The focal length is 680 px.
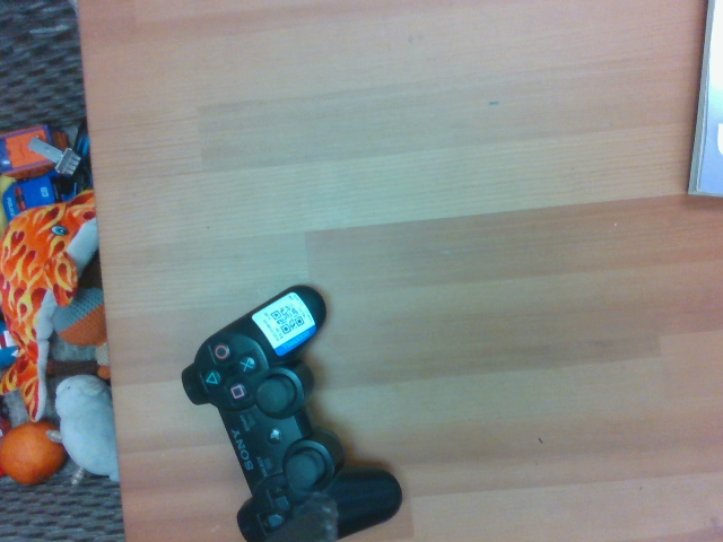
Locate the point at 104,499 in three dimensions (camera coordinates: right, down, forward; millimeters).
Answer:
(-297, 272, 795)

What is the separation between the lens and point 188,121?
1.506 feet

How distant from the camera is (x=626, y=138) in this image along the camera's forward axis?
451 mm

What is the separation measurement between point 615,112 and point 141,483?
0.395m

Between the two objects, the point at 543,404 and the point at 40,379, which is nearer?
the point at 543,404

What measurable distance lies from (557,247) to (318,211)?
0.159 metres

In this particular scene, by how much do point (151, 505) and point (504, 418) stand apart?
0.239 metres

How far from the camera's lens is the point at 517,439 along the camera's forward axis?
449mm

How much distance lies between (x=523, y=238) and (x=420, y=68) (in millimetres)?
132

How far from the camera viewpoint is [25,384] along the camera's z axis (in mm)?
868

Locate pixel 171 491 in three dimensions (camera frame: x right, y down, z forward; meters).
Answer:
(-0.127, 0.150, 0.455)

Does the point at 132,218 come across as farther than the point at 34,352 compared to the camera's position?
No

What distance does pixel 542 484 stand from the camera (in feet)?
1.471

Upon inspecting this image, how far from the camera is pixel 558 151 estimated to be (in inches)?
17.79

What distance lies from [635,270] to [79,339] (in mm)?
691

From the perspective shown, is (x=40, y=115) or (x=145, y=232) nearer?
(x=145, y=232)

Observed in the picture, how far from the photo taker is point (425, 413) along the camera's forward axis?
45.2 cm

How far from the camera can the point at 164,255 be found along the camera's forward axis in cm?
45.7

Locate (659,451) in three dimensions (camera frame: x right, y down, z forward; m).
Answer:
(0.191, 0.121, 0.446)

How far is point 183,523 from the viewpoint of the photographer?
0.455 m

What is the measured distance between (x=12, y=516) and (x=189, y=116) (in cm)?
57.0
